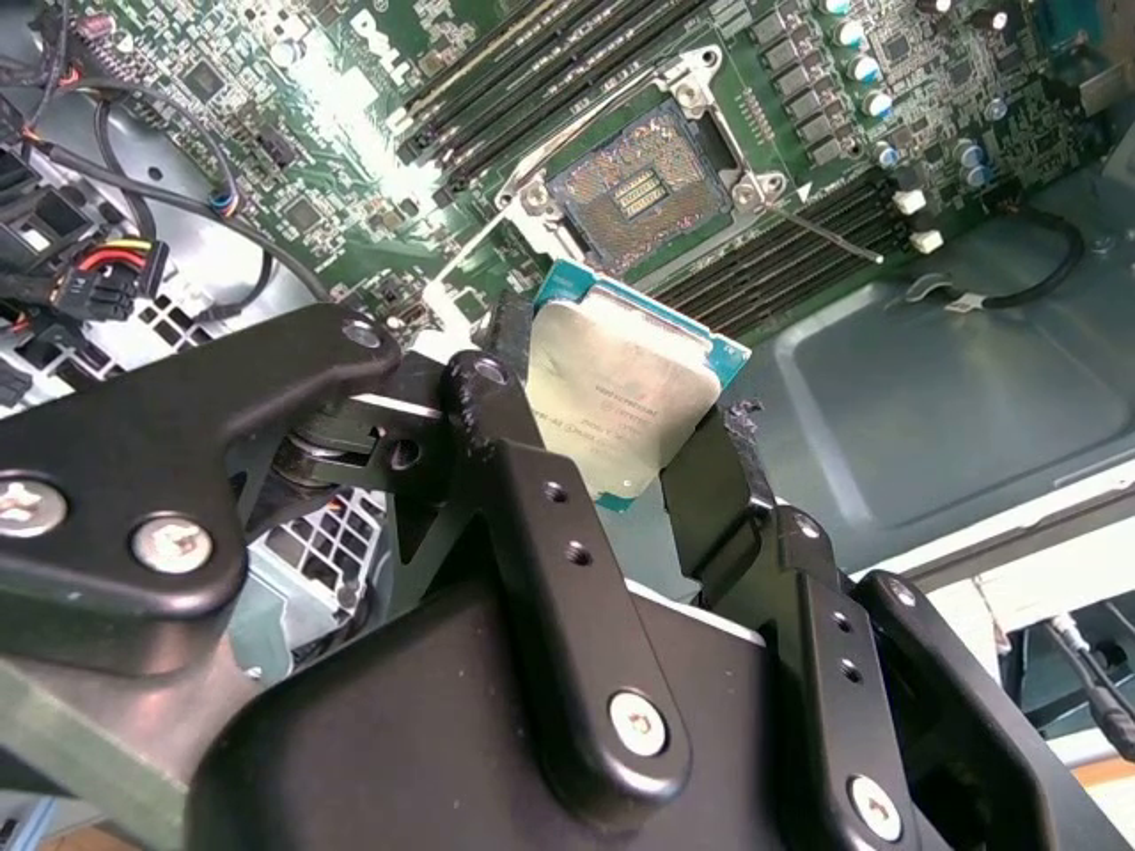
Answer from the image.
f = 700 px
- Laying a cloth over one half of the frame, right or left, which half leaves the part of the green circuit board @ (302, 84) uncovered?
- right
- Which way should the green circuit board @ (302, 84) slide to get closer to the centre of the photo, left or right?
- right
